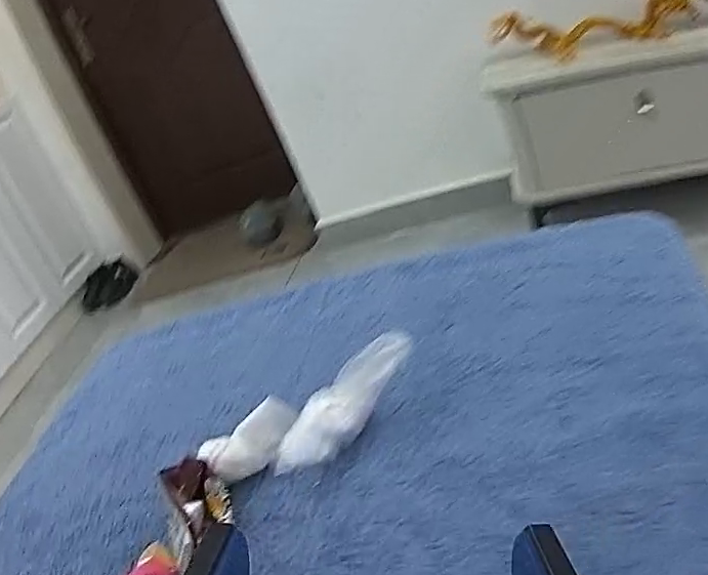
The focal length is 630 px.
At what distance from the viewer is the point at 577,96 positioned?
124.8 cm

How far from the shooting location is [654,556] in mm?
229

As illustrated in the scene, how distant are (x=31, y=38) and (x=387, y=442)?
8.316 feet

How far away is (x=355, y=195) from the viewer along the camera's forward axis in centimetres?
182.9

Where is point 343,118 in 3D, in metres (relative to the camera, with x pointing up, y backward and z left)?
(0.469, -1.705, 0.031)

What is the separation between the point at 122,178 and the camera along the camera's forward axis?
258.8 cm

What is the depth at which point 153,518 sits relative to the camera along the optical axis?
0.39 meters

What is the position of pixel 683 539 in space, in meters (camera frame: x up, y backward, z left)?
(-0.104, -0.229, -0.143)

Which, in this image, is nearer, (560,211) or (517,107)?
(517,107)

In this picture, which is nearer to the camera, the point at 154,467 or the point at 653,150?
the point at 154,467

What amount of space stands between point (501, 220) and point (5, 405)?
5.667ft

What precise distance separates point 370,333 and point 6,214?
214.1 centimetres

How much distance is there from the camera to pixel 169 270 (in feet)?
7.89

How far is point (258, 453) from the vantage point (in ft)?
1.23

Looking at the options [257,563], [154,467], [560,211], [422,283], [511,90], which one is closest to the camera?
[257,563]

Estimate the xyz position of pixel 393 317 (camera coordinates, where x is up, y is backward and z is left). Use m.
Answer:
(-0.023, -0.479, -0.030)

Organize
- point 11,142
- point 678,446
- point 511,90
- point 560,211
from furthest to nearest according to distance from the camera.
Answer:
point 11,142, point 560,211, point 511,90, point 678,446

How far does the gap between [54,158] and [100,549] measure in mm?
2388

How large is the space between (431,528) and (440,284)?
0.23 m

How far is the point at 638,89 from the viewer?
1.21 metres

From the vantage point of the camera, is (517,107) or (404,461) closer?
(404,461)

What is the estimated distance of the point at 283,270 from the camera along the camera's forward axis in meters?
1.96

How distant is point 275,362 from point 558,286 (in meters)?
0.22
